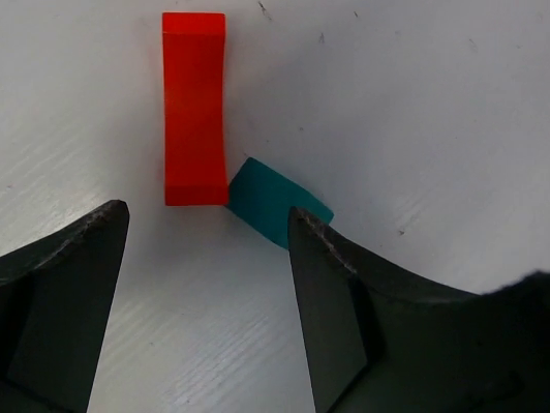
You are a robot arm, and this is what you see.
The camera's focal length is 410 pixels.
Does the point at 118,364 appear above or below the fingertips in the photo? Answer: Below.
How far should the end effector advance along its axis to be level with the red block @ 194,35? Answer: Approximately 6.3 centimeters.
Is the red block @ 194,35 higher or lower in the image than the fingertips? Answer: Higher.
